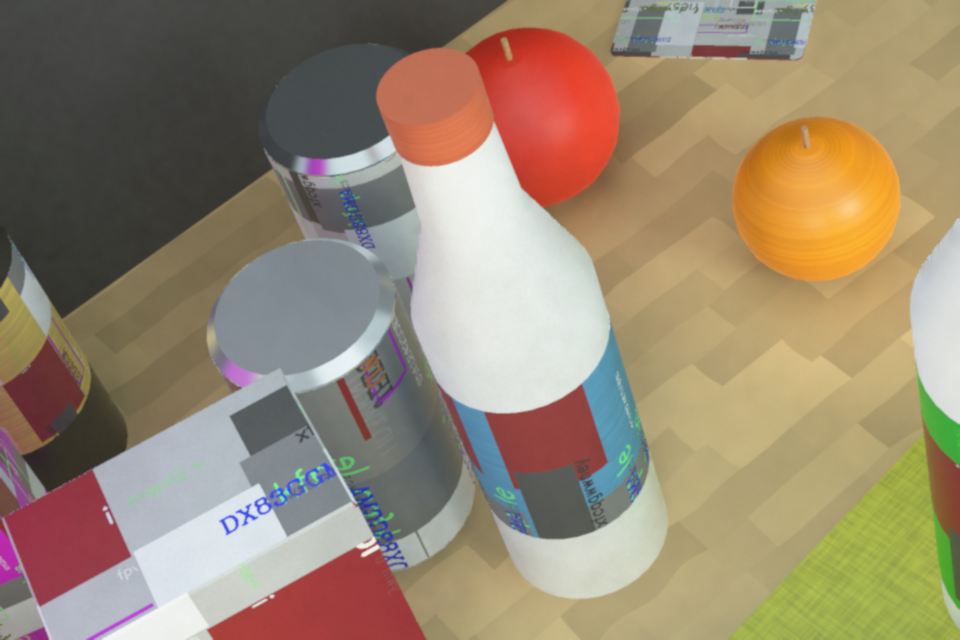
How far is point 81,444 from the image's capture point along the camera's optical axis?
2.567 feet

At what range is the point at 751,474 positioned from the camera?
733 mm

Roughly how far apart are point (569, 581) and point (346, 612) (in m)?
0.125

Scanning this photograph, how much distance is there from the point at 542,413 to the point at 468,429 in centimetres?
3.1

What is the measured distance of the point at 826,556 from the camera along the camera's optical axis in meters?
0.704

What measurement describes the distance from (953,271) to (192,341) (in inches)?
15.20

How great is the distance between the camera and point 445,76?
0.562 m

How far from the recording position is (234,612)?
1.912 feet

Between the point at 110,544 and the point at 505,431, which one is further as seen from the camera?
the point at 505,431

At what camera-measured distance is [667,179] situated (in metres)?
0.833

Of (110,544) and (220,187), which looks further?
(220,187)

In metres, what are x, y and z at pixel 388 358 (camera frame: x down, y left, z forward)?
(0.013, 0.030, 0.666)

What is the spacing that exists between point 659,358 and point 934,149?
0.476ft

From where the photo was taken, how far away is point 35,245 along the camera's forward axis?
835 mm

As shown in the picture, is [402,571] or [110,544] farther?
[402,571]

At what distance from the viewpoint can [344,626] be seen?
61.1 cm

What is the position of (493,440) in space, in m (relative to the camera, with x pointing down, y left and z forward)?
(0.039, -0.004, 0.646)
